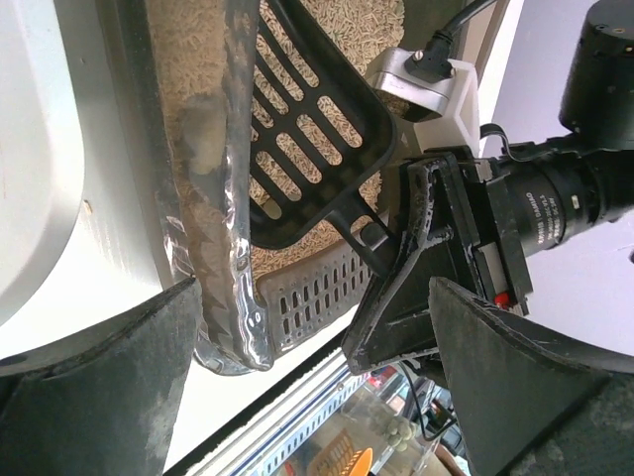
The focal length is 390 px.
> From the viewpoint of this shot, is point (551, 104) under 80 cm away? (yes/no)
yes
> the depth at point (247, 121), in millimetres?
about 144 mm
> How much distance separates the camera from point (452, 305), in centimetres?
about 12.4 cm
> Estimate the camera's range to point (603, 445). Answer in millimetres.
about 61 mm
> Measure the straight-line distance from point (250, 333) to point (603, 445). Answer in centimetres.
about 16.1 cm
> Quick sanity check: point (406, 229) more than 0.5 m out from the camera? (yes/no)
no
